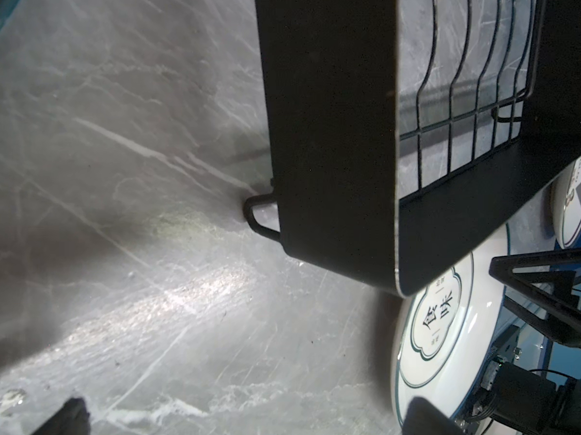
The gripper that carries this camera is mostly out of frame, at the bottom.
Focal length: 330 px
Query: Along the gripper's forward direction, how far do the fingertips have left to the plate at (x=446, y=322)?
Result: 17.7 cm.
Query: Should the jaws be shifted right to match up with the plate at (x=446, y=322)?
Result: Yes.
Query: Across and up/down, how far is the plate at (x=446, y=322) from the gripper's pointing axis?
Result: 19.2 cm to the right and 12.4 cm down.
